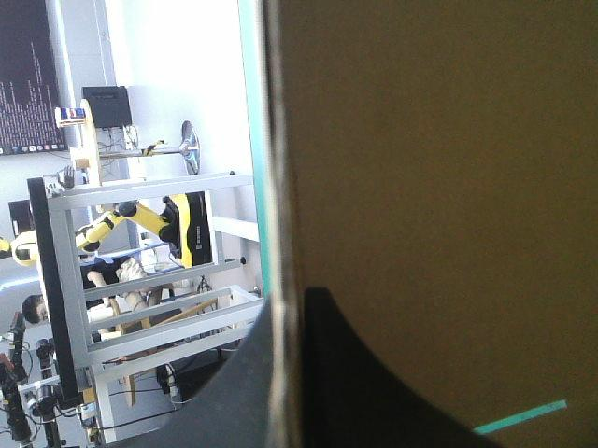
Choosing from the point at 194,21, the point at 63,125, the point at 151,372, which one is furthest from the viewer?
the point at 63,125

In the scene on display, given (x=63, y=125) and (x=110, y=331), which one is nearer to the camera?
(x=110, y=331)

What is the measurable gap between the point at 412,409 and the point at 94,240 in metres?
3.681

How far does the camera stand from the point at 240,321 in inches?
91.56

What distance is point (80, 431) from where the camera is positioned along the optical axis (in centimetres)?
200.4

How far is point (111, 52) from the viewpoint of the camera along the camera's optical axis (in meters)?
4.985

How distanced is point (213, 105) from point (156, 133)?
1.460 meters

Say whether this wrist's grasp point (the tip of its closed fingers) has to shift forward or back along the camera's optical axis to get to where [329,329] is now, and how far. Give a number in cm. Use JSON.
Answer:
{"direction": "back", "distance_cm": 2.7}

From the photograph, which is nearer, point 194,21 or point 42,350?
point 42,350

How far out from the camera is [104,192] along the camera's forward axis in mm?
2022

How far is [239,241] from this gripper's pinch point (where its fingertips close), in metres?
3.282

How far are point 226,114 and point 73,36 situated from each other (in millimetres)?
2825

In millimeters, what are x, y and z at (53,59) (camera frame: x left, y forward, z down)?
(2426, 4690, -1429)

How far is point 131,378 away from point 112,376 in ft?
0.947

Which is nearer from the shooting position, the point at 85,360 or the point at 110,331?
the point at 85,360

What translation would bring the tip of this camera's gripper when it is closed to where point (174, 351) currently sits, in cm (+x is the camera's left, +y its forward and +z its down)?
(56.3, 203.4, 66.7)

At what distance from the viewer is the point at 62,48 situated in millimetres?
4698

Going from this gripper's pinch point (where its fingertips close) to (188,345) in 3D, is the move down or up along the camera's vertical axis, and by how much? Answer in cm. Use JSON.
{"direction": "down", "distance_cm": 65.6}

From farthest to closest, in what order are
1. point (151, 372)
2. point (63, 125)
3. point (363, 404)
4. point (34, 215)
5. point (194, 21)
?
point (63, 125), point (194, 21), point (151, 372), point (34, 215), point (363, 404)

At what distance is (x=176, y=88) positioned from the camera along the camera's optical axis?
3660 mm

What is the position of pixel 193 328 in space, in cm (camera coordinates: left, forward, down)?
(47.2, 215.7, 59.3)

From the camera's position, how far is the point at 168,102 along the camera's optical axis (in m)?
3.878

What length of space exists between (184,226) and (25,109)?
2370 millimetres

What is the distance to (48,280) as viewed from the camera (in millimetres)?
1856

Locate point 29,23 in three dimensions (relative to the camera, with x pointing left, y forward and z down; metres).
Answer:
(2.598, 4.562, -1.738)

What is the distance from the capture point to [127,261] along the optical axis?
3897 mm

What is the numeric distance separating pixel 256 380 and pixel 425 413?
0.088 ft
